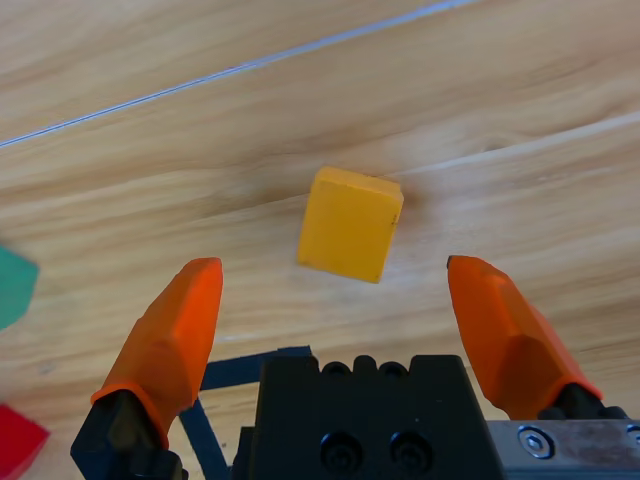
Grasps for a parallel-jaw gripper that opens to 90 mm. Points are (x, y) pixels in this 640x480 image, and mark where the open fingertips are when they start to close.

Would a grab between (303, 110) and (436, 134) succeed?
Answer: No

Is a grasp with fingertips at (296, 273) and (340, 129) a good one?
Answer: Yes

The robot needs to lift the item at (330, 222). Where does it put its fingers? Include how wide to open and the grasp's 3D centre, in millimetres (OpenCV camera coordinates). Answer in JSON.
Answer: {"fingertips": [[289, 200], [409, 229]], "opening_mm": 61, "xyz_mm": [15, -16, 194]}

